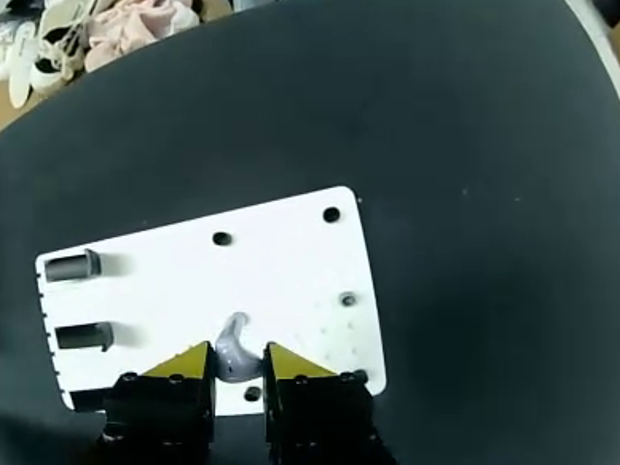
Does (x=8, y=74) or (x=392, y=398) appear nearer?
(x=392, y=398)

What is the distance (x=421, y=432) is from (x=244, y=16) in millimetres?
400

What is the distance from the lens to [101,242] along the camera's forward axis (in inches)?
9.63

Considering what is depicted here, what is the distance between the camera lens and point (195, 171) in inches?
10.03

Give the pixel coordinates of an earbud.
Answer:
(230,338)

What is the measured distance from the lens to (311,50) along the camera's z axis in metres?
0.259

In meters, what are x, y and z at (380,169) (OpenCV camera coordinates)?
(0.055, -0.047, 0.251)

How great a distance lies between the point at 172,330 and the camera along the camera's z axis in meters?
0.239

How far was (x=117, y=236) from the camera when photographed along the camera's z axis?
0.253 meters

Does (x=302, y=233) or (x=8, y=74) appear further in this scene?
(x=8, y=74)

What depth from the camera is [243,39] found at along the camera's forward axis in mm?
262

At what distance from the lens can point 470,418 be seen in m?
0.236

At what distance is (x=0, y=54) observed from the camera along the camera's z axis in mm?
484

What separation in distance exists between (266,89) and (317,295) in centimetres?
16.7

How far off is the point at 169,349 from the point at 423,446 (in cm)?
23.1

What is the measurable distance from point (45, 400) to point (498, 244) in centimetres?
46.3

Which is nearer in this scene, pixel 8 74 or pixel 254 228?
pixel 254 228

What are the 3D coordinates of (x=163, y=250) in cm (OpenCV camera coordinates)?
(-11.3, 1.5, 24.3)
